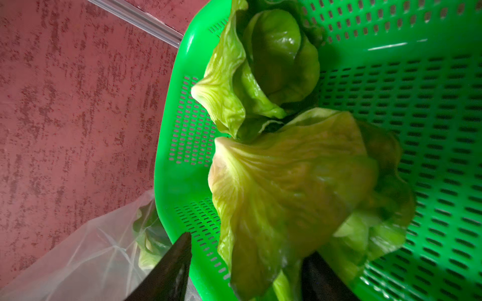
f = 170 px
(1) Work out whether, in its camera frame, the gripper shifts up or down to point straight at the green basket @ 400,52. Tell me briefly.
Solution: Up, in the camera frame.
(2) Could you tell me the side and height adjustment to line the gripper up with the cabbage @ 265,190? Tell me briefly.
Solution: Move 1.2 cm to the right and 3.7 cm up.
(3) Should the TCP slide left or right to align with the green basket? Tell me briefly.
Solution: Looks like right.
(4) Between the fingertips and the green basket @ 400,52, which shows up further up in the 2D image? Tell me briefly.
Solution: The green basket @ 400,52 is further up in the 2D image.
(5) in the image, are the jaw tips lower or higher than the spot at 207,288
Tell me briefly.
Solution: In the image, the jaw tips appear higher than the spot at 207,288.
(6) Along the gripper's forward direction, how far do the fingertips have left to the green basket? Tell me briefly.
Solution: I'd say 9.3 cm.
